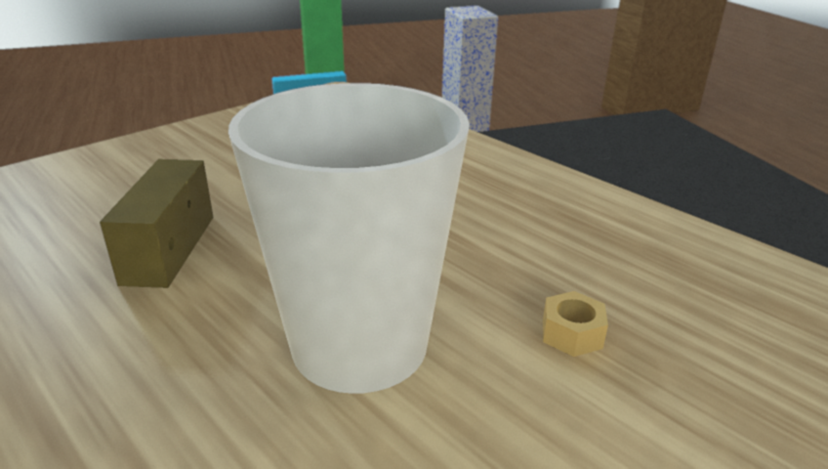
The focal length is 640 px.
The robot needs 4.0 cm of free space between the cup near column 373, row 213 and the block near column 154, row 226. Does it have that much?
Yes
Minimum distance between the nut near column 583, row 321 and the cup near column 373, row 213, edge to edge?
4.9 cm
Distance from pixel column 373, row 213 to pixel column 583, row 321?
13.4 cm
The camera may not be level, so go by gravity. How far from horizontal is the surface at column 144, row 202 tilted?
0°
